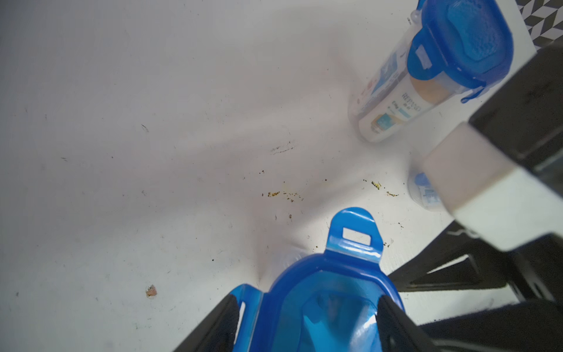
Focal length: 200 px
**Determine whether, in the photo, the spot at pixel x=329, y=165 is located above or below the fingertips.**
above

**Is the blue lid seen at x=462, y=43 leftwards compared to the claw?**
no

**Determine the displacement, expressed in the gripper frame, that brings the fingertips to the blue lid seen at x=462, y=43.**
4.9 inches to the right, 4.5 inches up and 4.7 inches forward

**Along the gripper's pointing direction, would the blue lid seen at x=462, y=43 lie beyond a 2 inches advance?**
yes

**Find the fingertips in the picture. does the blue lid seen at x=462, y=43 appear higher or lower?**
higher

